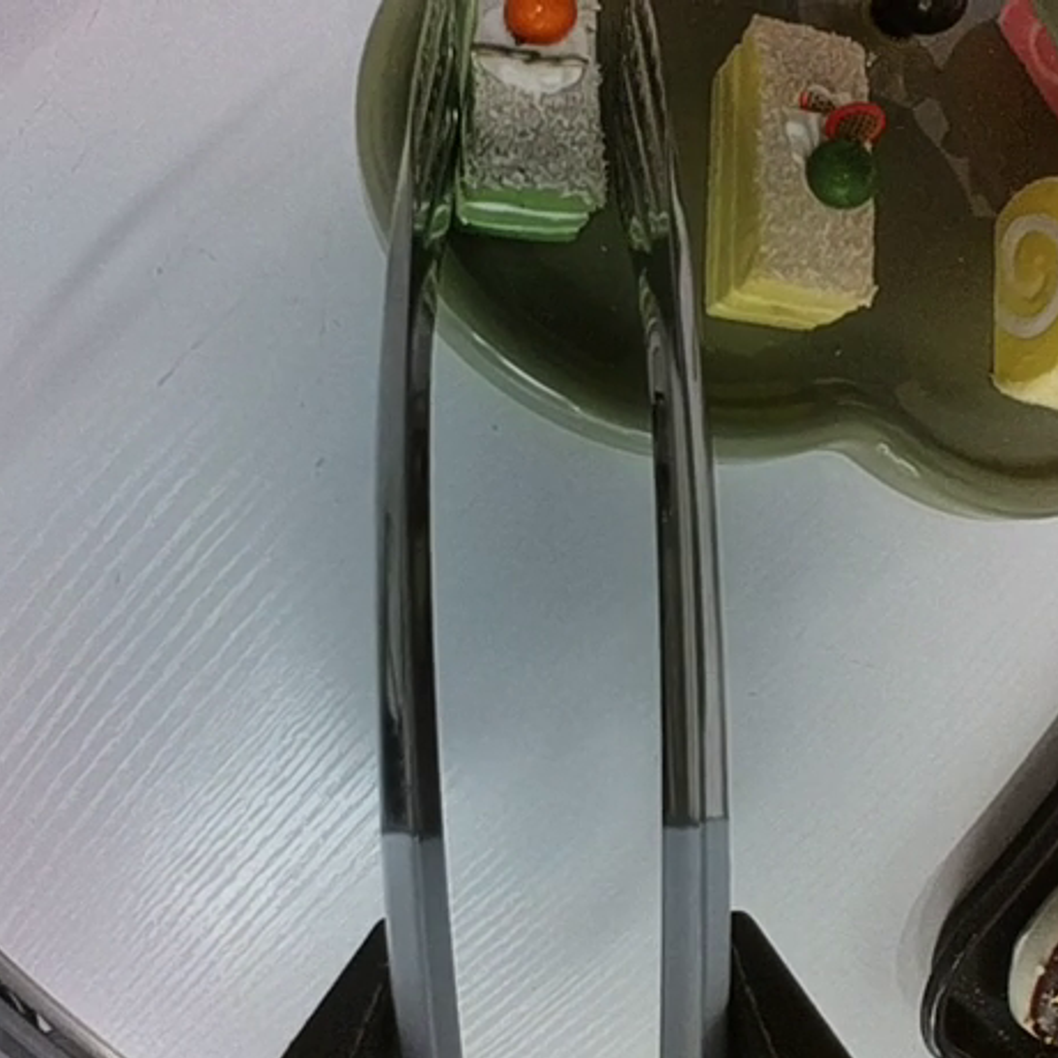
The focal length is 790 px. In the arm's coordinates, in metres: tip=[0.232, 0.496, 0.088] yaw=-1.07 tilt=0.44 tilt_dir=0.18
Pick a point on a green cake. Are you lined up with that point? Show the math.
Green cake: pixel (532, 127)
Where the gripper would land: (510, 759)
Error right in the image ≈ 0.002 m
Error up in the image ≈ 0.127 m
Image right, in the arm's axes = (cos(yaw), sin(yaw)) = (cos(-1.07), sin(-1.07)) = (0.480, -0.877)
Image up, in the arm's axes = (-sin(yaw), cos(yaw)) = (0.877, 0.480)
Move = error right * image right + error up * image up = 0.002 * (0.480, -0.877) + 0.127 * (0.877, 0.480) = (0.112, 0.059) m
Goal = tip + move = (0.232, 0.496) + (0.112, 0.059) = (0.344, 0.555) m
Length of the move = sqrt(0.112^2 + 0.059^2) = 0.127 m
Lined up (within 0.02 m)? 0.127 >= 0.02, so no
